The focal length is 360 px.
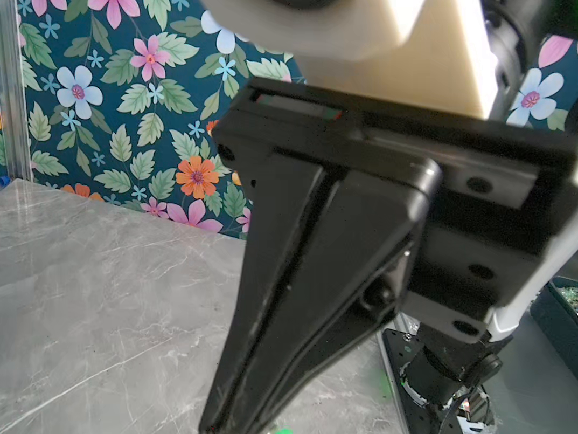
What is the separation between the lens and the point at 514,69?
0.147 m

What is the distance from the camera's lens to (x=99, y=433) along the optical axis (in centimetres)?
34.0

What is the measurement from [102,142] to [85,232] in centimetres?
19.2

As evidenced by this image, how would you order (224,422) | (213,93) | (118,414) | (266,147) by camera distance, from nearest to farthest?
1. (224,422)
2. (266,147)
3. (118,414)
4. (213,93)

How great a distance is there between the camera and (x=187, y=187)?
2.412 feet

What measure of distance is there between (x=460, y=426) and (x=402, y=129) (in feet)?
1.701

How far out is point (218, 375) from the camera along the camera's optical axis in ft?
0.323

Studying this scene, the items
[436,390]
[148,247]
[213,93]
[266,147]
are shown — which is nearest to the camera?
[266,147]

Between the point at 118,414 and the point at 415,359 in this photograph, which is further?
the point at 415,359

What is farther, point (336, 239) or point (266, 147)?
point (266, 147)

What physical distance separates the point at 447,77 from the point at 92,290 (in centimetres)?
51.8

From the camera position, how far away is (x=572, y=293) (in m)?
0.802

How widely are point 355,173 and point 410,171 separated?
14 mm

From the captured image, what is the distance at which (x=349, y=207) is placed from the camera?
0.102 metres

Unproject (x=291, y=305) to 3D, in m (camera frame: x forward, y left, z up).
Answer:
(0.099, 0.000, -0.023)

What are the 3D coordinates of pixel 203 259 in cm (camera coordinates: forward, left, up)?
(62.7, 15.5, -7.1)

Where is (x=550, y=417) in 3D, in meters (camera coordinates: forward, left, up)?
(0.616, -0.389, -0.287)

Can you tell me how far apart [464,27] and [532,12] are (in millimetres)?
82

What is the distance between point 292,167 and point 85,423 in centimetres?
38.7

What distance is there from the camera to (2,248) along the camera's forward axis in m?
0.485

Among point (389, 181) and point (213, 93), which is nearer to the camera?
point (389, 181)

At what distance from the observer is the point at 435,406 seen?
0.510 meters

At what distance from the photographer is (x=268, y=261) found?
104 mm
